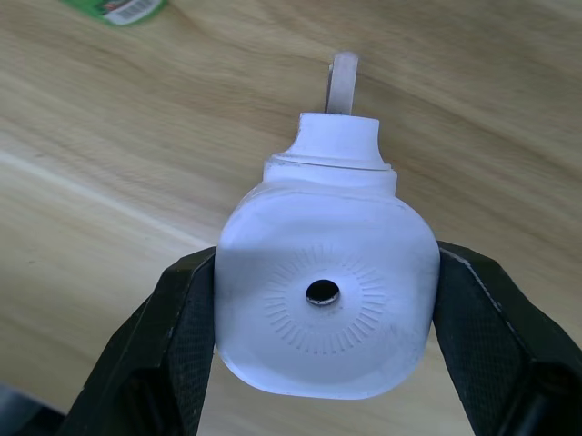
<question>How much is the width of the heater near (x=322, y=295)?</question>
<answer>4.9 cm</answer>
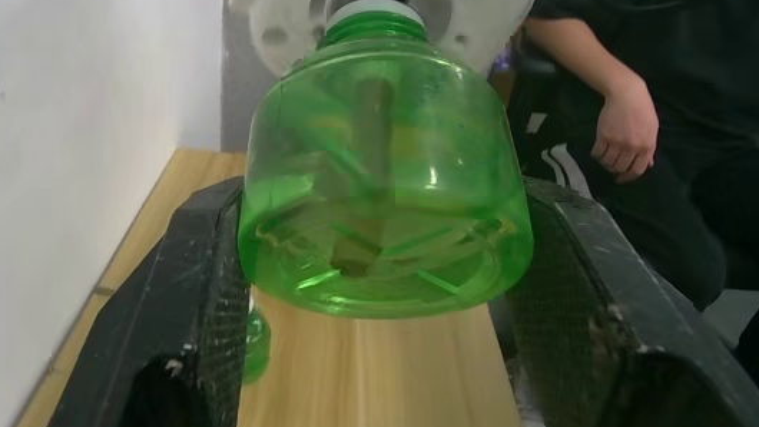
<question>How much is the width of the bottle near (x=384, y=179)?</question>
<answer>3.9 cm</answer>
